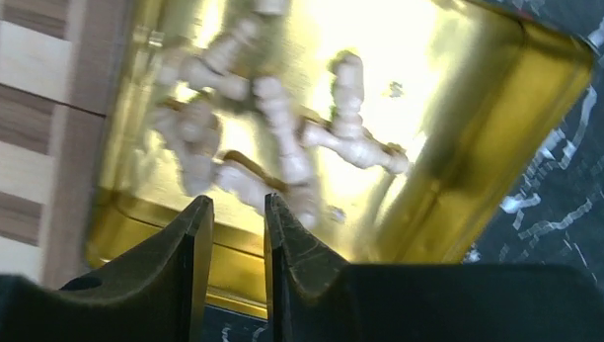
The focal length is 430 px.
Of the point at (93, 52) and the point at (250, 265), the one in front from the camera's view is the point at (93, 52).
The distance between the lens and the point at (248, 71) is 20.2 centimeters.
The point at (211, 144) and the point at (250, 265) are 7.7 centimeters apart.
